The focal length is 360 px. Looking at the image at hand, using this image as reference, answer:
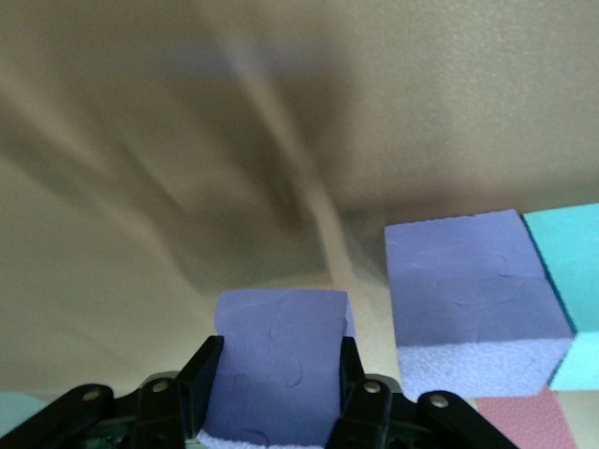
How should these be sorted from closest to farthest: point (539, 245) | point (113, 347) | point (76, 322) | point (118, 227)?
point (539, 245), point (118, 227), point (76, 322), point (113, 347)

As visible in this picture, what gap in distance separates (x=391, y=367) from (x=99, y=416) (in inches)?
9.65

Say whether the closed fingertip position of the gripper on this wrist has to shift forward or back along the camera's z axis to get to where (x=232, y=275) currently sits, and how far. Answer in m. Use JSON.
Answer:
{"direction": "forward", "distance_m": 0.047}

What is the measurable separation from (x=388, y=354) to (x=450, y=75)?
0.217 meters

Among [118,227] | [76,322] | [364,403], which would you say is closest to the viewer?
[364,403]

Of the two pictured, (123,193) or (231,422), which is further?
(123,193)

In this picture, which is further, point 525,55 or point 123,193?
point 123,193

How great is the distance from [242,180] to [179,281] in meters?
0.094

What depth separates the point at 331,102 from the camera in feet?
0.422

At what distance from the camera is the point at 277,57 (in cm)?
11.8

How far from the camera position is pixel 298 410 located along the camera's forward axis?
0.397 feet

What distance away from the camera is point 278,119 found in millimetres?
135

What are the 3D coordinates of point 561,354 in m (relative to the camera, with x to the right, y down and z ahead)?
(0.093, 0.045, 0.130)

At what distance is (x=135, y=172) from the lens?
15.7cm

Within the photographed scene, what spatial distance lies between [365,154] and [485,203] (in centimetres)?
6.1

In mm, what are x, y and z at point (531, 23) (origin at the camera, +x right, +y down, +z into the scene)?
(68, -61, 107)

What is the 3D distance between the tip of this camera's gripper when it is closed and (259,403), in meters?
0.040

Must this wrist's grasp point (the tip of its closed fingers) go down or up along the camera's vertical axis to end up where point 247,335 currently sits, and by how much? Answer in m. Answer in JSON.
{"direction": "up", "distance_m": 0.020}

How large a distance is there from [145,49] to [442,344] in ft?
0.475

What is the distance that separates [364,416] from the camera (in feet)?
0.311

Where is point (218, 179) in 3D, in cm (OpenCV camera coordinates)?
(-3.6, -2.1, 15.8)

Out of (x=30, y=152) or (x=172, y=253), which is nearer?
(x=30, y=152)

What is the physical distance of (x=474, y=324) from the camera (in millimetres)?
133

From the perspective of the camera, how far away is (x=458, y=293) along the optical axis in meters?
0.143

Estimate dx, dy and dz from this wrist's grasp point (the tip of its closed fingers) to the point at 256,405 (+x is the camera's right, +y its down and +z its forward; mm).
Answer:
(-5, -1, -40)

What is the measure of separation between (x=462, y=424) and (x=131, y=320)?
232 millimetres

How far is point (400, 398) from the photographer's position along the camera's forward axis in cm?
11.8
